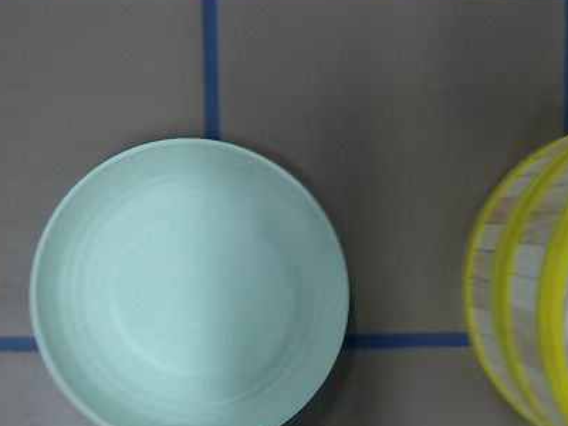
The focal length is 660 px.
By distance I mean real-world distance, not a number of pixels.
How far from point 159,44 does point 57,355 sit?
0.705 feet

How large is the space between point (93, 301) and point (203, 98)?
0.155 metres

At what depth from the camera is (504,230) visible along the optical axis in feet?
1.307

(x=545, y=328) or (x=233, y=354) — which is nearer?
(x=545, y=328)

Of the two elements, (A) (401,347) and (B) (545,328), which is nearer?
(B) (545,328)

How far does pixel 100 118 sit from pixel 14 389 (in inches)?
7.56

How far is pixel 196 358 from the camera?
44.0cm

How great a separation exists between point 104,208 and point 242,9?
0.162m

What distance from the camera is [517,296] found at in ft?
1.195

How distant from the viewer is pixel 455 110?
1.486 feet

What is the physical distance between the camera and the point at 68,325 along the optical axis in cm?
42.2

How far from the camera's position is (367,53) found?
45.0 centimetres

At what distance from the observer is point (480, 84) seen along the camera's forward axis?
454 millimetres

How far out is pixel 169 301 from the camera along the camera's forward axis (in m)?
0.439

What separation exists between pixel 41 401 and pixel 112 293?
0.089m

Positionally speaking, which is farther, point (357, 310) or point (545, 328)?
point (357, 310)

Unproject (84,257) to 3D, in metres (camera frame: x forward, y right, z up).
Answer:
(0.428, -0.131, -0.029)

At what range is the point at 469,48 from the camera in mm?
454

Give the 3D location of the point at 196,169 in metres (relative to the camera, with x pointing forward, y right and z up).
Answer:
(0.433, -0.058, 0.029)

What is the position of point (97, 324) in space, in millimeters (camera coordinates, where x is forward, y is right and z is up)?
(431, -124, -74)

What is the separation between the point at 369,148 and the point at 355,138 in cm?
1.2
